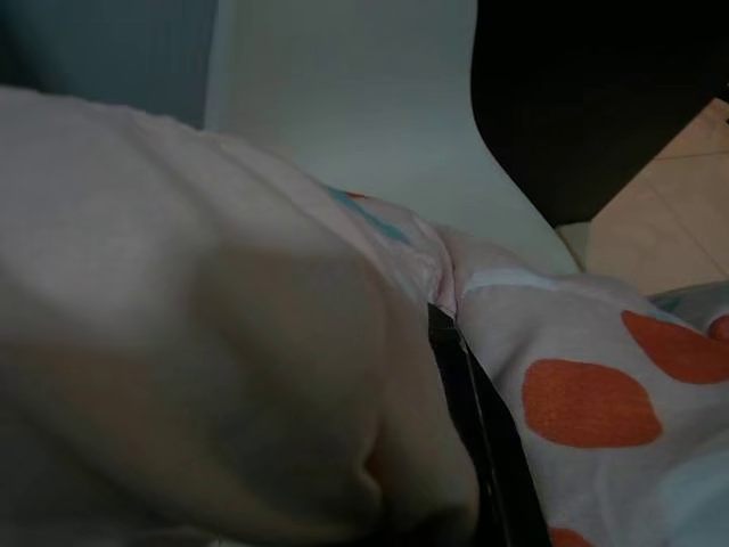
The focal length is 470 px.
How far into the scene is the surface at <460, 443>, counting from the camera?
[A] 0.094 m [B] 0.065 m [C] 0.045 m
B
So how far is the surface at <146, 372> from the surface at <661, 402>?
[A] 0.353 m [B] 0.043 m [C] 0.087 m [D] 0.175 m
C
What's the distance to the surface at <3, 349> from the camera position?
[A] 0.094 m [B] 0.064 m
B
